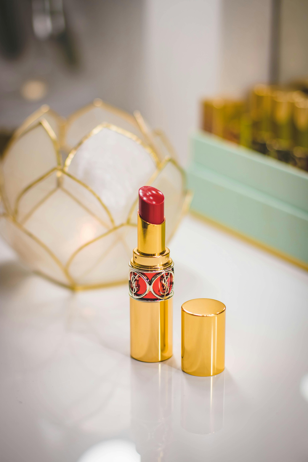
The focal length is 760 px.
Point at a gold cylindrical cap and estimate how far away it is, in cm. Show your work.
Pixel: (203, 337)
Endpoints: (202, 376), (204, 298)
Size in pixels = √((204 − 202)² + (376 − 298)²) = 78 px
Actual size ≈ 3.4 cm
Distance from the camera = focal length × actual size ÷ size in pixels = 760 × 3.4 ÷ 78 = 33.1 cm
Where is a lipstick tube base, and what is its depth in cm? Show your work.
Pixel: (151, 330)
Endpoints: (151, 302), (151, 362)
Size in pixels = 362 − 302 = 60 px
Actual size ≈ 2.7 cm
Distance from the camera = focal length × actual size ÷ size in pixels = 760 × 2.7 ÷ 60 = 34.2 cm
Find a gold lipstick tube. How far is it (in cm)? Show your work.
Pixel: (151, 295)
Endpoints: (151, 223), (151, 362)
Size in pixels = 362 − 223 = 139 px
Actual size ≈ 6.1 cm
Distance from the camera = focal length × actual size ÷ size in pixels = 760 × 6.1 ÷ 139 = 33.4 cm
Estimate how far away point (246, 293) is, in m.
0.413
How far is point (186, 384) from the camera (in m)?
0.330
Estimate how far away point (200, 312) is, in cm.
32.7
